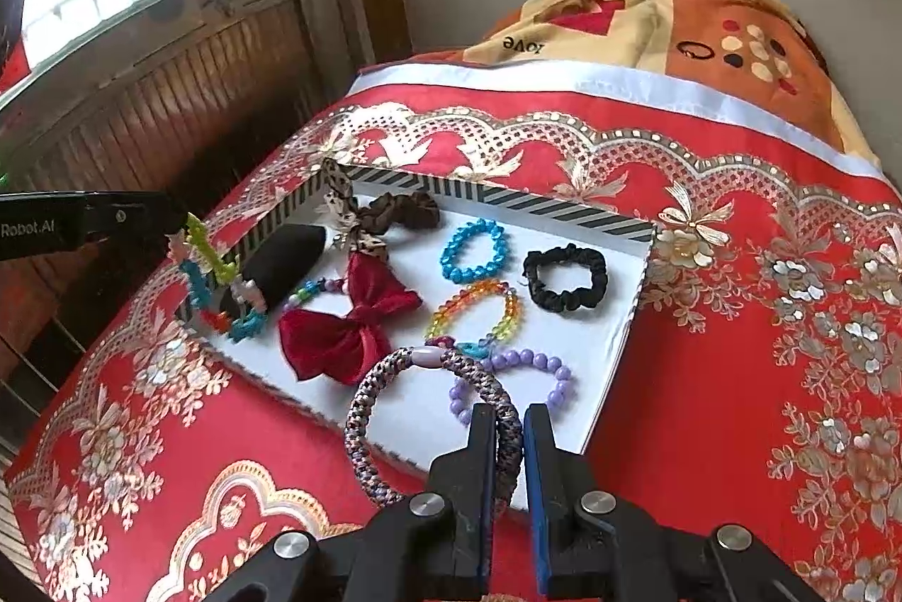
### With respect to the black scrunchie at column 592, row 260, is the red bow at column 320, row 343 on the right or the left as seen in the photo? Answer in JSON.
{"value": "left"}

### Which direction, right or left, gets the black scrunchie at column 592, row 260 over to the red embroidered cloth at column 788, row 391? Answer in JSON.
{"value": "right"}

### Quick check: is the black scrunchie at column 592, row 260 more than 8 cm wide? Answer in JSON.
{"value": false}

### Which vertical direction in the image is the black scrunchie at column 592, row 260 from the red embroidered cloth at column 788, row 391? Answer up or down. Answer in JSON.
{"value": "up"}

